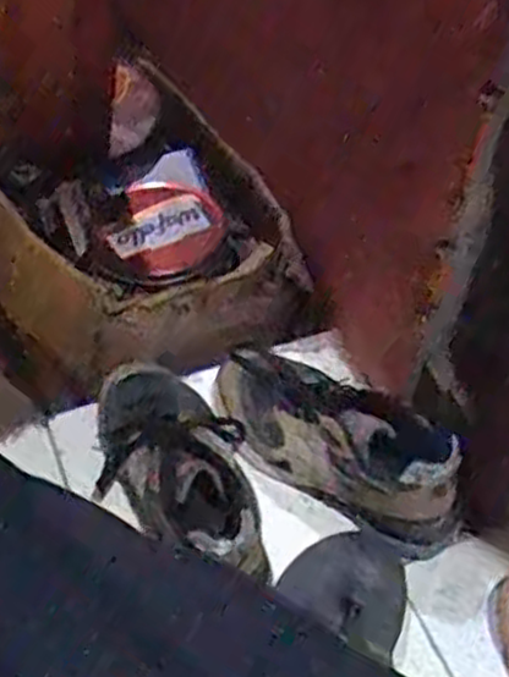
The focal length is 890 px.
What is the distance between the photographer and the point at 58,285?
36.67 inches

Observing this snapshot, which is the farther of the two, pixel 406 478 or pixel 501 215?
pixel 406 478

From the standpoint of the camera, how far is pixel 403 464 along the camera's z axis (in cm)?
79.4

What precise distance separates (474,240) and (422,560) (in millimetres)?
317

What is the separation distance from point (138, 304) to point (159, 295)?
0.083 ft

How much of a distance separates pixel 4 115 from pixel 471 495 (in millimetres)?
637

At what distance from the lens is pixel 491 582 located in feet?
2.681

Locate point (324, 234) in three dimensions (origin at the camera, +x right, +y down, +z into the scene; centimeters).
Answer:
(6.8, -10.2, 86.5)

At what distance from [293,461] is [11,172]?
460mm

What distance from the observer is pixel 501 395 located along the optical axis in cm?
86.3

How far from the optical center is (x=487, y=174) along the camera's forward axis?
2.014 ft

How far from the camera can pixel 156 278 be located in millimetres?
955

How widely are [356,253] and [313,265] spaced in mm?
69

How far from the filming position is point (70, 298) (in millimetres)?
929

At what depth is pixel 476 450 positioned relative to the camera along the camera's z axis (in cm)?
88.8

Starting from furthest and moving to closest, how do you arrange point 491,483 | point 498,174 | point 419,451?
point 491,483 > point 419,451 > point 498,174

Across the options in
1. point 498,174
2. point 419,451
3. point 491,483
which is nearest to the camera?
point 498,174

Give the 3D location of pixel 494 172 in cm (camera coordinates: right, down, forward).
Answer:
(16.4, -11.3, 60.8)

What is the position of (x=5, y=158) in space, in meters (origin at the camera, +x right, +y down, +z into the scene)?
(-0.280, -0.203, 0.998)

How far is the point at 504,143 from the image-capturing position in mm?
565

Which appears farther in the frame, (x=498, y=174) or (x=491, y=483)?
(x=491, y=483)

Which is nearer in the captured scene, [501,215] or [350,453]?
[501,215]

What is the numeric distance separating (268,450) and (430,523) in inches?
6.36
